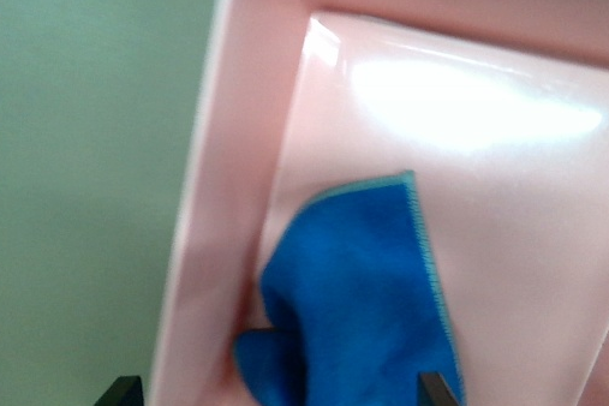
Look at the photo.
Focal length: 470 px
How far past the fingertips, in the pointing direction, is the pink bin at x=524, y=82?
11.2 cm
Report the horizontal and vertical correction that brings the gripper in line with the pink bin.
right 13.2 cm and up 12.0 cm
